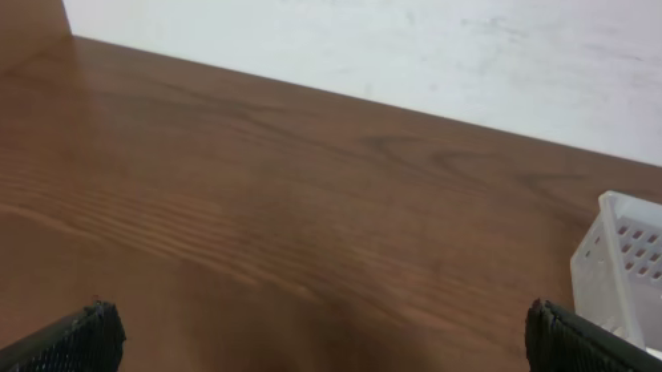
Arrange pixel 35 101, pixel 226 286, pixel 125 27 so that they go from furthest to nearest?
pixel 125 27 > pixel 35 101 > pixel 226 286

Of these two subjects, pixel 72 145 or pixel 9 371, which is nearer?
pixel 9 371

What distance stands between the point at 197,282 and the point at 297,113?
291 mm

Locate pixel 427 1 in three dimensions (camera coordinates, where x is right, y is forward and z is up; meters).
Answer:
(0.121, 0.538, 0.232)

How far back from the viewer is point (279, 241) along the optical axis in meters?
0.433

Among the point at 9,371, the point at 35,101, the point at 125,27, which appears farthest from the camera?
the point at 125,27

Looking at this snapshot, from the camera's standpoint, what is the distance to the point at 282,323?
14.54 inches

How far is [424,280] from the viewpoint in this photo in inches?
16.56

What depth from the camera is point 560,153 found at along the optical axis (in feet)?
1.991

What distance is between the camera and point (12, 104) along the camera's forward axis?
0.538 meters

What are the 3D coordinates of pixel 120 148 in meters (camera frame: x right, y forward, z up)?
(-0.250, 0.503, 0.045)

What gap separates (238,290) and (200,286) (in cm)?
3.4

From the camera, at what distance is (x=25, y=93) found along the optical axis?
55.8cm

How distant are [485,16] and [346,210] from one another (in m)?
0.301

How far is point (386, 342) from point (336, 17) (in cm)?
41.6

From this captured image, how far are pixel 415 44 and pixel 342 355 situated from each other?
40.9 centimetres

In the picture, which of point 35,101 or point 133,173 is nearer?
point 133,173

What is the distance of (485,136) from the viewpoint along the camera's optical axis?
61.5 centimetres

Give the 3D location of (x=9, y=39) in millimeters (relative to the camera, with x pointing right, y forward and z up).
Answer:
(-449, 580, 205)

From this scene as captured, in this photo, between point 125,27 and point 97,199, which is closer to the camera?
point 97,199

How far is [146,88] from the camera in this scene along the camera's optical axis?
60.0cm

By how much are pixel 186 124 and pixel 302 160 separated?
161mm

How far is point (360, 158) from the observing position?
21.38 inches
